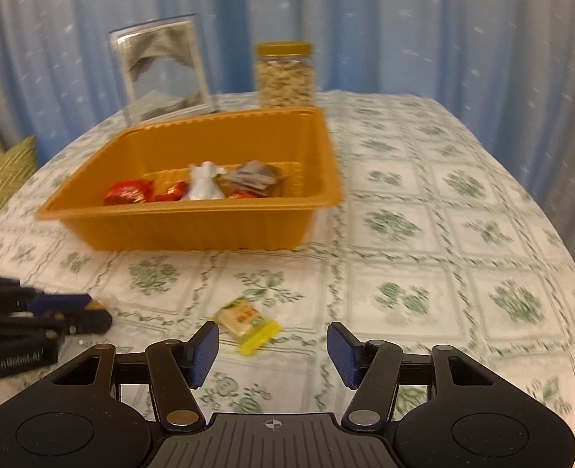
### Camera distance of the point at (172, 357), in centimetres? Return JSON.
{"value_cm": 7.9}

### Tell which is farther away: the point at (452, 209) or the point at (502, 148). Return JSON.
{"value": "point at (502, 148)"}

### Give me the range from the camera to the point at (49, 112). Give it in centimetres. Return JSON.
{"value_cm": 85.8}

### In this picture, how far from the camera is the point at (528, 361), in centimetres? Return JSON.
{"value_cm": 15.0}

### Tell me the distance from the viewpoint to the point at (419, 84). Give it in centimetres. Return JSON.
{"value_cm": 65.4}

